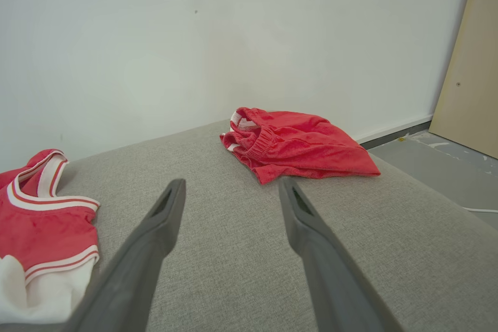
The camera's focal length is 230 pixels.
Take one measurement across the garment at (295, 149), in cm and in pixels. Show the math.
Actual size ≈ 19.7 cm
Endpoints: (221, 142), (370, 157)
Size in pixels = √((370 - 221)² + (157 - 142)²) = 150 px
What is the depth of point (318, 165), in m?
0.263
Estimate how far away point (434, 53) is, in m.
0.789
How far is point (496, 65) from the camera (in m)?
0.674
